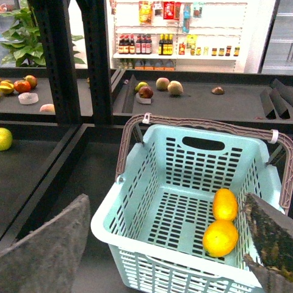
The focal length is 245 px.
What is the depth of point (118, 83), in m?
1.437
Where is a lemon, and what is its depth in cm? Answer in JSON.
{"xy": [225, 203], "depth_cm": 57.9}
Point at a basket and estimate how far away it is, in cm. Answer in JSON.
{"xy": [129, 201], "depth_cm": 48.5}
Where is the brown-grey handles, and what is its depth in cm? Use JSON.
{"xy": [208, 126], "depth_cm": 40.0}
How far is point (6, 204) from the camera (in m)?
0.655
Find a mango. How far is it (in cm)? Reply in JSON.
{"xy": [220, 238], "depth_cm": 50.8}
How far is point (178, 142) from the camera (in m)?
0.632
